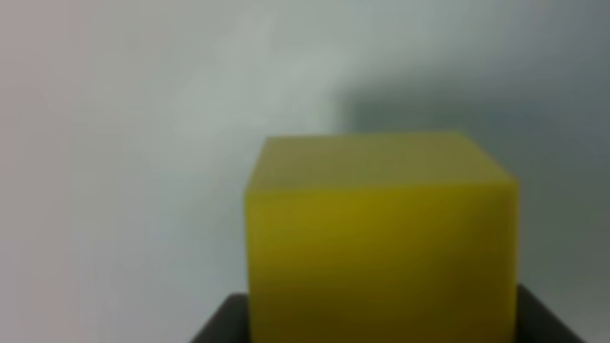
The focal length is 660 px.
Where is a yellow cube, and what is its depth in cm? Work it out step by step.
Pixel: (382, 246)
Edges: (249, 274), (515, 274)
Span in the image = 515 - 249 = 266 px
True span ≈ 4.2 cm
Distance from the camera = focal length · true span / span in the image = 660 · 4.2 / 266 = 10.4 cm
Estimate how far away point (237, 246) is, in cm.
19.3
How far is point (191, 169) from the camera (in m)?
0.190
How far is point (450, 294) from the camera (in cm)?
10.4
